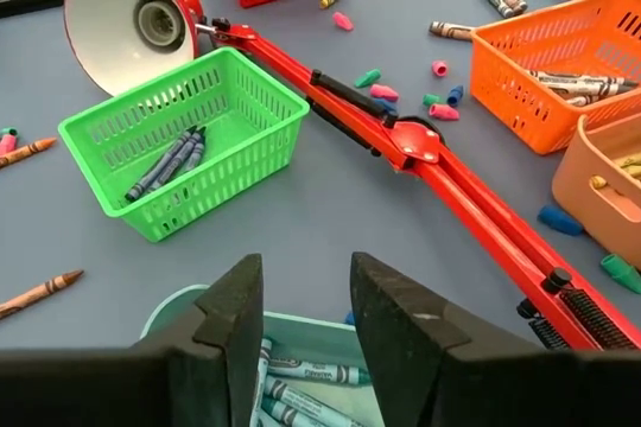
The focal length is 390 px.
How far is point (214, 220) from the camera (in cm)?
28.7
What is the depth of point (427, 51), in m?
0.393
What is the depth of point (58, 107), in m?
0.389
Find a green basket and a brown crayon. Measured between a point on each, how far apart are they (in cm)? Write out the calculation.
Green basket: pixel (219, 94), depth ~ 34.0 cm
Brown crayon: pixel (63, 280), depth ~ 25.9 cm
Gap in the image plane ~ 17.8 cm
Depth gap = 34.0 - 25.9 = 8.1 cm
Distance = sqrt(gap in the image plane**2 + depth gap**2) = sqrt(17.8**2 + 8.1**2) = 19.6 cm
